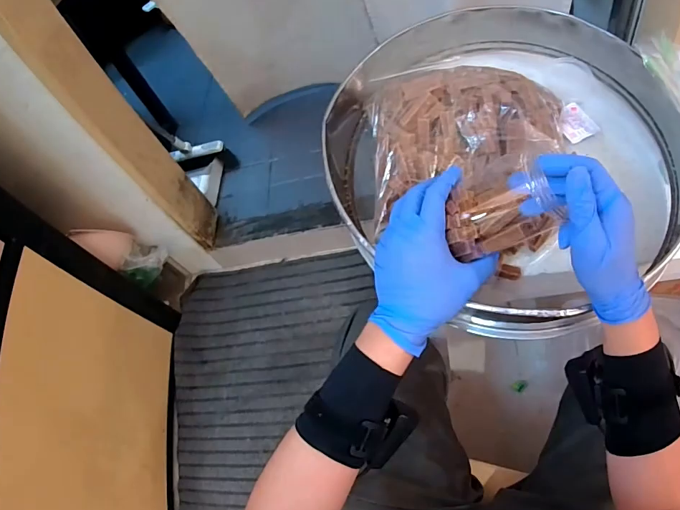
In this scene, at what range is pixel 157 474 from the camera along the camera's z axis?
919 mm

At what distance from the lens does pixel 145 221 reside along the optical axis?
98.1cm

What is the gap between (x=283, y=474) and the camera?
353 millimetres

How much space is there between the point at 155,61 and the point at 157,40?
0.234 metres

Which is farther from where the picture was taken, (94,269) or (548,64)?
(94,269)

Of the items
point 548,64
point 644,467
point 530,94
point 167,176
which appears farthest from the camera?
point 167,176

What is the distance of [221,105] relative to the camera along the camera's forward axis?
1.425 metres

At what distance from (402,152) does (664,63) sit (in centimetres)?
38.0

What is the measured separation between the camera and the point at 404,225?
376 mm

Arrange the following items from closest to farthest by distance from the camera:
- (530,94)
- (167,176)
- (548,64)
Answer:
1. (530,94)
2. (548,64)
3. (167,176)

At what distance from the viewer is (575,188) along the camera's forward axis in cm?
28.3

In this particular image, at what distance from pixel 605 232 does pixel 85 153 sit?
0.879m

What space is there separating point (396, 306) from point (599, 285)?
0.557 ft

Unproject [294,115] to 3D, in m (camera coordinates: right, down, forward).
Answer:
(-0.140, -0.414, 1.256)

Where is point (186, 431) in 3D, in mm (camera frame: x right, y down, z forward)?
(-420, 454, 1053)

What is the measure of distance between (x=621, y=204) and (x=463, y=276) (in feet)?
0.494

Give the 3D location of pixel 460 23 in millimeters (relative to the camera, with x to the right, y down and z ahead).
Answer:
(163, -340, 558)

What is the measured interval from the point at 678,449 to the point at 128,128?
1.032 metres

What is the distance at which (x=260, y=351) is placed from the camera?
1.086m

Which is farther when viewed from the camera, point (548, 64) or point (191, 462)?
point (191, 462)

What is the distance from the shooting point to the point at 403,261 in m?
0.372

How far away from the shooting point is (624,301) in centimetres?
29.5
